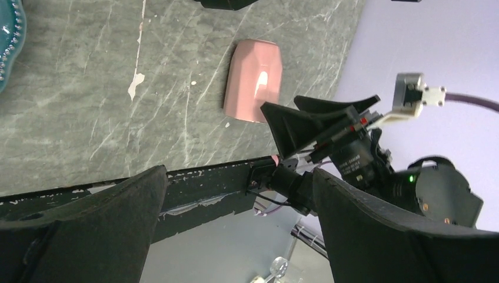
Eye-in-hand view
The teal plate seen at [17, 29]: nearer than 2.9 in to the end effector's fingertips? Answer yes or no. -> No
